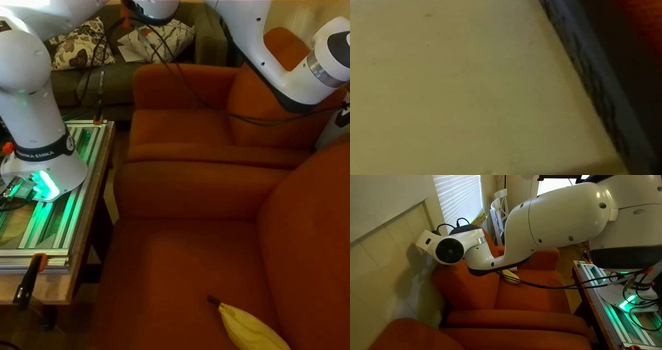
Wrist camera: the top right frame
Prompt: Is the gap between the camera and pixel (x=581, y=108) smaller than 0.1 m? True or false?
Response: false

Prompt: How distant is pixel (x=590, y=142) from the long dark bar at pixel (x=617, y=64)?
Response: 0.046 m

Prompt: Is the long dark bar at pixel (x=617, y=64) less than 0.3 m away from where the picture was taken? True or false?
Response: true

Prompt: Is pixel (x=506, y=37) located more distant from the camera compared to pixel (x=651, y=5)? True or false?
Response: true

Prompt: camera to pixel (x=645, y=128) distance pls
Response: 0.139 m

